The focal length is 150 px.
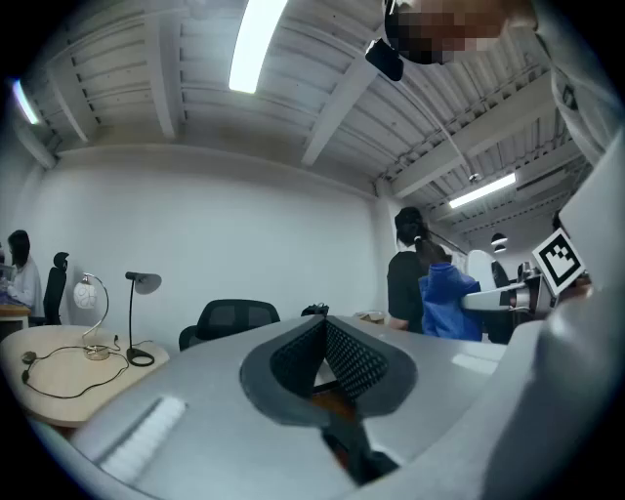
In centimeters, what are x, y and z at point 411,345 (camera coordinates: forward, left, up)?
(6.1, -5.2, -5.1)

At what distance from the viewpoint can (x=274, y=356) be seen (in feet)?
0.200

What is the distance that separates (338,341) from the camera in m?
0.089

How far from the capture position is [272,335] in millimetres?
79

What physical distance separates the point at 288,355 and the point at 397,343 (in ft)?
0.196

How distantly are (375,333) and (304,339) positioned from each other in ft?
0.144

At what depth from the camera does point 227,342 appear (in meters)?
0.068

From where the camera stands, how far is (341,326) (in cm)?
9.1

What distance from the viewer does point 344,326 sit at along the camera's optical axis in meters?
0.091

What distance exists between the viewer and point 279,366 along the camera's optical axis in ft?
0.205

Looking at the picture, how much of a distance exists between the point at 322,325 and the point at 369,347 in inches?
1.62

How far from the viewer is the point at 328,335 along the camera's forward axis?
0.098 metres

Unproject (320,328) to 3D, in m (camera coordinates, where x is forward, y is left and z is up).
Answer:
(0.099, -0.005, -0.058)

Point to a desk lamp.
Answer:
(131,316)
